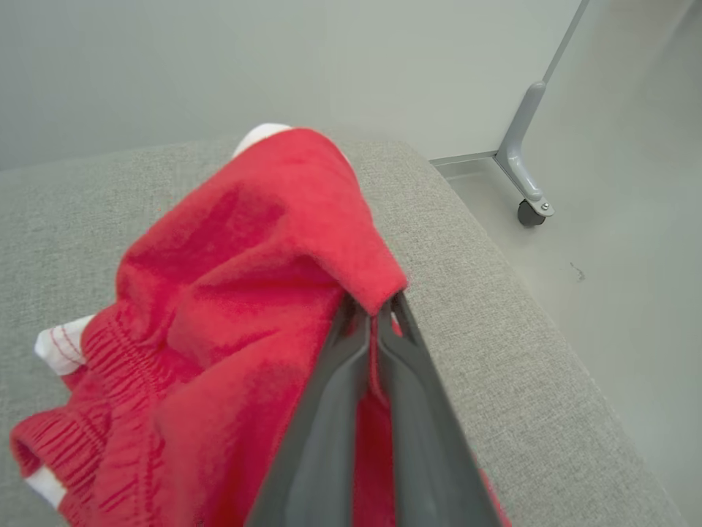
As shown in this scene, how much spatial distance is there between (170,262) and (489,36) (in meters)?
0.685

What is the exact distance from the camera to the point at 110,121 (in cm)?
51.0

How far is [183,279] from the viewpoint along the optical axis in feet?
0.469

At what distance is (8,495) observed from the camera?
0.471 feet

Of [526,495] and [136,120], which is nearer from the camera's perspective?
[526,495]

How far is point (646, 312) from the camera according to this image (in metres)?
0.601

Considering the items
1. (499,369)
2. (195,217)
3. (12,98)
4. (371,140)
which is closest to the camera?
(195,217)

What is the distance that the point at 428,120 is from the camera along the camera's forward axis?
710 millimetres

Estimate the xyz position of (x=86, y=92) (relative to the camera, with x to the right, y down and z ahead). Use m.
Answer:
(-0.349, -0.226, 0.471)

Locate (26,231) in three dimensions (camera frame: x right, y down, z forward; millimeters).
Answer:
(-201, -20, 222)

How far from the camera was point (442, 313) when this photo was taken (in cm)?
22.3

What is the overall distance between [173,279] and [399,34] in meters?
0.571

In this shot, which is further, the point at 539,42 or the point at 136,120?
the point at 539,42

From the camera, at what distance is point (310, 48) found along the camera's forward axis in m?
0.529

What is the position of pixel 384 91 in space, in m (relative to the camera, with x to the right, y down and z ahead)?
(0.059, -0.301, 0.627)

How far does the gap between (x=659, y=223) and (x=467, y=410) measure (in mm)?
836

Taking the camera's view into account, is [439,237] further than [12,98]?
No

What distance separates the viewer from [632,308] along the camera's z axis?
605 mm

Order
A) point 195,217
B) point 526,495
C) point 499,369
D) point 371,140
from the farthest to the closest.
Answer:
point 371,140 > point 499,369 > point 526,495 > point 195,217

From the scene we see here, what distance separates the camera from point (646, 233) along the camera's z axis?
0.724 m

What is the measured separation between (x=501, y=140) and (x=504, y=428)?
784 mm

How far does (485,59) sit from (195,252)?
0.696 metres

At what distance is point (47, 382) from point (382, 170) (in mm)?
259
